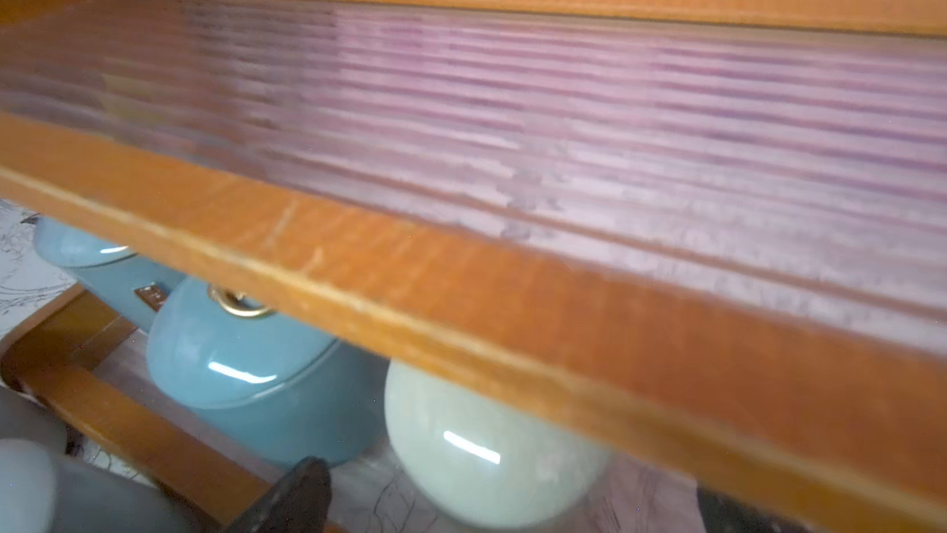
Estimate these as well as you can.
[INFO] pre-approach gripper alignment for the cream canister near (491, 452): Left 5 mm / up 3 mm.
